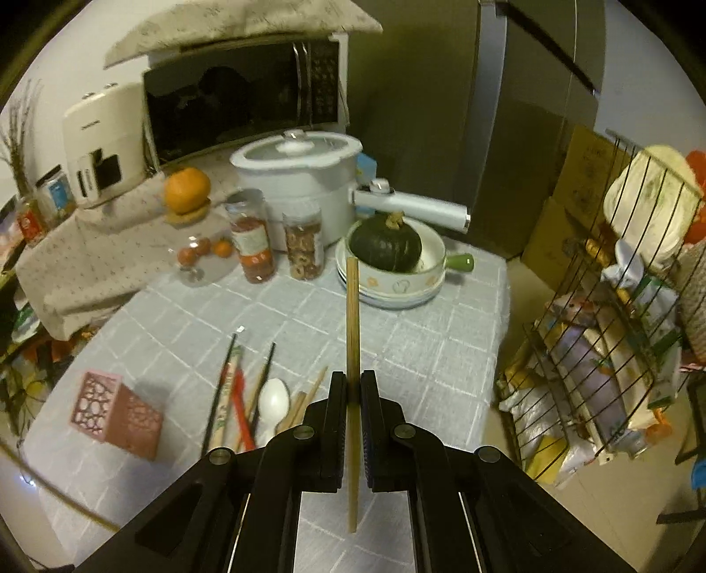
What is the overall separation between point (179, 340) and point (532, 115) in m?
0.869

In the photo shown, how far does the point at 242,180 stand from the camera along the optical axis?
0.382 meters

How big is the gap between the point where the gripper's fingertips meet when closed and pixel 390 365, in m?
0.214

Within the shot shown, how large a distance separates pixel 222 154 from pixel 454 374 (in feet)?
2.145

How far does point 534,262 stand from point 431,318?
0.776 m

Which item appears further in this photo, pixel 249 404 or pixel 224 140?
pixel 224 140

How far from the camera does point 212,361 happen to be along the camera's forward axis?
328 millimetres

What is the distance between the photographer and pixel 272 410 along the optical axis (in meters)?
0.289

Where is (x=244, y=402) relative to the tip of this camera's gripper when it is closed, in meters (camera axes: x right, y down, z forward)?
(-0.134, 0.074, 0.165)

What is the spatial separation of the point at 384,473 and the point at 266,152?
49.6 centimetres

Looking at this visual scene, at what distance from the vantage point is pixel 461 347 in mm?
354

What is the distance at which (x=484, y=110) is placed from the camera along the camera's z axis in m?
0.395

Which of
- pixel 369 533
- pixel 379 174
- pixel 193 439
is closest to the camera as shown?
pixel 369 533

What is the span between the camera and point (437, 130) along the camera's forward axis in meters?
0.529

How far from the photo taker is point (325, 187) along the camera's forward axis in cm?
39.2

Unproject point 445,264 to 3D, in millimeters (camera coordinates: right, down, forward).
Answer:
(131, -66, 378)

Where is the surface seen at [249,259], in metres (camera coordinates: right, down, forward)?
(-0.161, -0.077, 0.391)

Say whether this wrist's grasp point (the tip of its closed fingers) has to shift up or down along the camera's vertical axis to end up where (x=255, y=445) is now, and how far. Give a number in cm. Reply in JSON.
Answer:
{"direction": "down", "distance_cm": 11.3}

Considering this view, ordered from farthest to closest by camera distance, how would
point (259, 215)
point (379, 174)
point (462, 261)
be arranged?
1. point (379, 174)
2. point (462, 261)
3. point (259, 215)

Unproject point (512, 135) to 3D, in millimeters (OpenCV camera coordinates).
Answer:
(356, -396, 443)

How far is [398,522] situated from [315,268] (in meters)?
0.370

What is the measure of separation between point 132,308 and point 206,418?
0.957 ft

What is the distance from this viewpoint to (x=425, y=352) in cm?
34.9

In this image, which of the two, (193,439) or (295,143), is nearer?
(193,439)

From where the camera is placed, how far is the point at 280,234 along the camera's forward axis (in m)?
0.430

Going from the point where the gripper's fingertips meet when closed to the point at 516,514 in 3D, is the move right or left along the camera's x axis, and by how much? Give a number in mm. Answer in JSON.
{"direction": "right", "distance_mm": 38}
